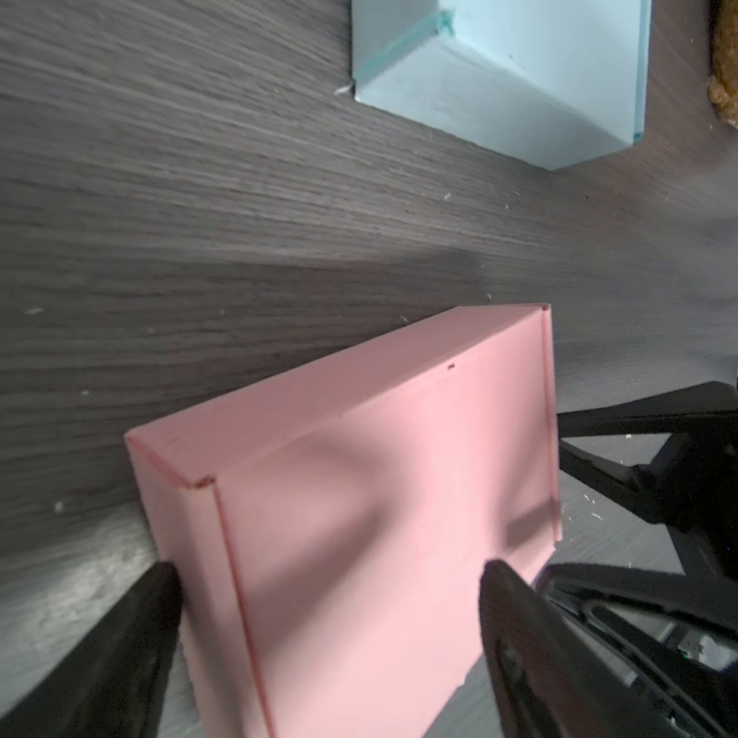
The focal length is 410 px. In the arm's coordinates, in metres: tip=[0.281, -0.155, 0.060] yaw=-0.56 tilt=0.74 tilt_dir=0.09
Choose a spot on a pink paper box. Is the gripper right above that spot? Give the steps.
Pink paper box: at (337, 490)
Where the gripper would land: (322, 590)
Gap right in the picture ≈ 0.004 m
Gap up in the picture ≈ 0.022 m
Picture right, in the arm's axes = (cos(yaw), sin(yaw)) = (cos(-0.56), sin(-0.56)) = (0.847, -0.531)
Picture up, in the arm's axes = (-sin(yaw), cos(yaw)) = (0.531, 0.847)
Move = gap right * picture right + gap up * picture up = 0.004 * (0.847, -0.531) + 0.022 * (0.531, 0.847) = (0.015, 0.017) m
New position = tip + move = (0.281, -0.155) + (0.015, 0.017) = (0.296, -0.138) m
Length of the move = sqrt(0.015^2 + 0.017^2) = 0.023 m
Lined up (within 0.02 m)? 0.023 >= 0.02, so no
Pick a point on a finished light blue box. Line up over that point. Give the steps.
Finished light blue box: at (522, 75)
Where the gripper would land: (322, 590)
Gap right in the picture ≈ 0.087 m
Gap up in the picture ≈ 0.137 m
Picture right, in the arm's axes = (cos(yaw), sin(yaw)) = (cos(-0.56), sin(-0.56)) = (0.847, -0.531)
Picture up, in the arm's axes = (-sin(yaw), cos(yaw)) = (0.531, 0.847)
Move = gap right * picture right + gap up * picture up = 0.087 * (0.847, -0.531) + 0.137 * (0.531, 0.847) = (0.146, 0.070) m
New position = tip + move = (0.281, -0.155) + (0.146, 0.070) = (0.427, -0.085) m
Length of the move = sqrt(0.146^2 + 0.070^2) = 0.162 m
Lined up to begin with (within 0.02 m)? 0.162 >= 0.02, so no
